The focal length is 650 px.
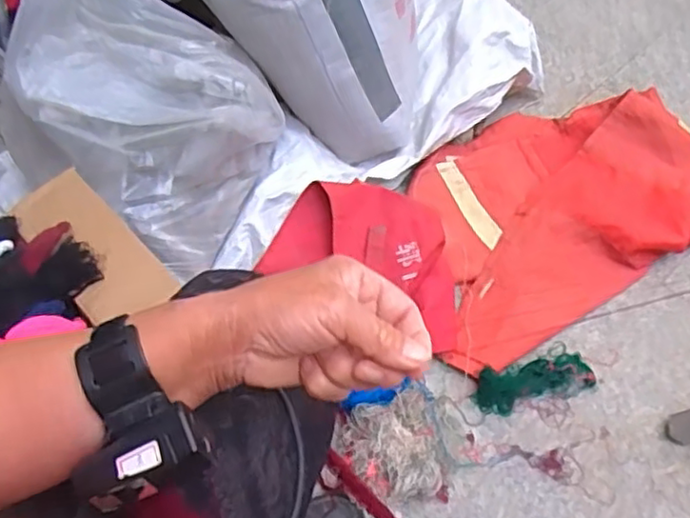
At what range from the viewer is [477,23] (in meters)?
1.129

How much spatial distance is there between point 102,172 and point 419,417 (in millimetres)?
515

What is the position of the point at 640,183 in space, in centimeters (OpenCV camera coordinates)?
(46.4, -12.2, 107.0)

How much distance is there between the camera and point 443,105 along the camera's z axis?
1.073 metres

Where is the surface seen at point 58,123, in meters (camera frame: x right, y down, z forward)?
(-0.369, -0.175, 0.806)

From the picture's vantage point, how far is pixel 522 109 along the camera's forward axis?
122.7 centimetres

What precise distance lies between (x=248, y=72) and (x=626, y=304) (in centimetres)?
65.5

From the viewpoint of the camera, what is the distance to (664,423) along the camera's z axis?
91.5 centimetres

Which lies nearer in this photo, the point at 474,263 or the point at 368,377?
the point at 368,377

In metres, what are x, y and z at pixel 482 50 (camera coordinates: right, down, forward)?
(0.229, -0.350, 1.102)

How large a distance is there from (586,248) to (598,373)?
7.56 inches

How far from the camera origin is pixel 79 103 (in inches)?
31.35

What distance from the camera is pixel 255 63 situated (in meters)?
0.966

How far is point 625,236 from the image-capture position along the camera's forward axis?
1.029 meters

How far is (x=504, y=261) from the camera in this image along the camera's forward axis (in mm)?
1016

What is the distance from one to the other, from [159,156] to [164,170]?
0.074 ft

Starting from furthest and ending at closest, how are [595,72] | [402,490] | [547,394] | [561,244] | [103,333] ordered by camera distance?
1. [595,72]
2. [561,244]
3. [547,394]
4. [402,490]
5. [103,333]

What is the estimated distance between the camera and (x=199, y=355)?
0.353 meters

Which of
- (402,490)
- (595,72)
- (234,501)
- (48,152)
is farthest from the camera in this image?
(595,72)

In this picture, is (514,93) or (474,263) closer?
(474,263)

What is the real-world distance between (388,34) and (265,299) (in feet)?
2.335

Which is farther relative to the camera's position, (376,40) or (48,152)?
(48,152)

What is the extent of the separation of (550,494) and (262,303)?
652 mm
